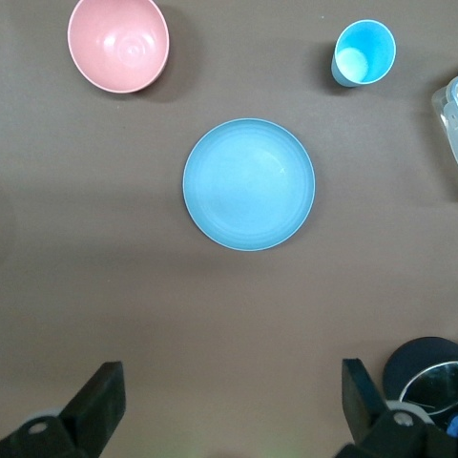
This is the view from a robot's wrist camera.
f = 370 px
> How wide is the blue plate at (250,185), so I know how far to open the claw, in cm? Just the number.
20.5
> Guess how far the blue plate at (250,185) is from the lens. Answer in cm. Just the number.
57.7
